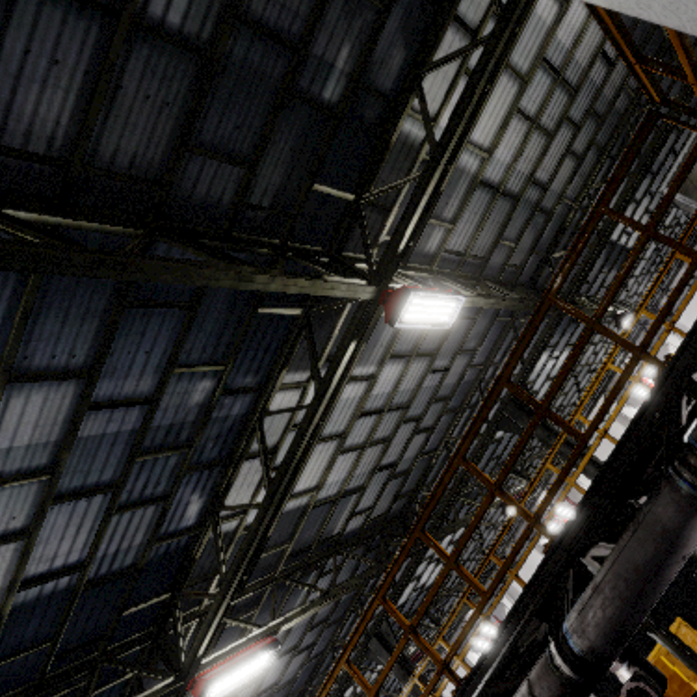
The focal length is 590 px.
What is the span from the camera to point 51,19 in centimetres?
504

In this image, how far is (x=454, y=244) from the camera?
11.2 m

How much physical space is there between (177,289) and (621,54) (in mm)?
5536

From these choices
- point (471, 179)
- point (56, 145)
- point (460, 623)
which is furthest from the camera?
point (460, 623)

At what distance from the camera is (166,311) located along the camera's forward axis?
25.0 feet

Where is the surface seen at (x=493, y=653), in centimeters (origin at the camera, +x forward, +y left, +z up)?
(618, -152, -306)

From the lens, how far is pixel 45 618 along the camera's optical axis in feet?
31.2

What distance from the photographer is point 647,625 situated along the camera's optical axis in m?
8.73

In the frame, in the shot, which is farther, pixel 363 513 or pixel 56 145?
pixel 363 513

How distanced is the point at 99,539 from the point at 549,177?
34.5 feet

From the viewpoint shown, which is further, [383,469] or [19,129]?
[383,469]

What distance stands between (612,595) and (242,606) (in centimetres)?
1047

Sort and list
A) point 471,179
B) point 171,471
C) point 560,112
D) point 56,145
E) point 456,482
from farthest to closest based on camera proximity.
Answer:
point 456,482 → point 560,112 → point 471,179 → point 171,471 → point 56,145

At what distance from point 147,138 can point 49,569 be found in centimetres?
608

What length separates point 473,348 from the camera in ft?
47.7

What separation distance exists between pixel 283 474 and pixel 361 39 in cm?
628

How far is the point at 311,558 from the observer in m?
14.7

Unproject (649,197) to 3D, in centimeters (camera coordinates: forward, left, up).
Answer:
(1755, -970, 484)

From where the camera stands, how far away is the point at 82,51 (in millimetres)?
5319

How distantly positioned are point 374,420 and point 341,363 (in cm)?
466

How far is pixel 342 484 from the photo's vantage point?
13763mm

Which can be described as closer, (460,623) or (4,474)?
(4,474)

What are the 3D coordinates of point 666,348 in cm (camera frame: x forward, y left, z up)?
(2598, -1489, 1)
